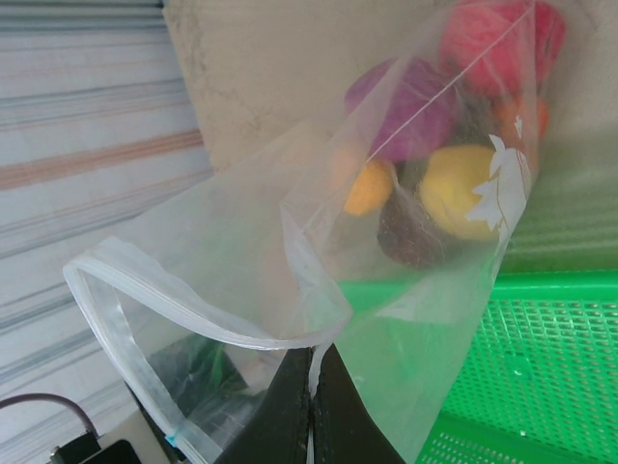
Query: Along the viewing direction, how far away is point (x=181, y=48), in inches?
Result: about 27.1 in
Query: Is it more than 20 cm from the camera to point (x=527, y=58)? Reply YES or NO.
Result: YES
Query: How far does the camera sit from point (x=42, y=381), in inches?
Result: about 25.4 in
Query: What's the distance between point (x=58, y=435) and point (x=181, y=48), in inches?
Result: about 28.0 in
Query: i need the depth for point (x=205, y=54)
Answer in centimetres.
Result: about 63.0 cm
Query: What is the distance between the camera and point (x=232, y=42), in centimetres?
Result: about 55.8 cm
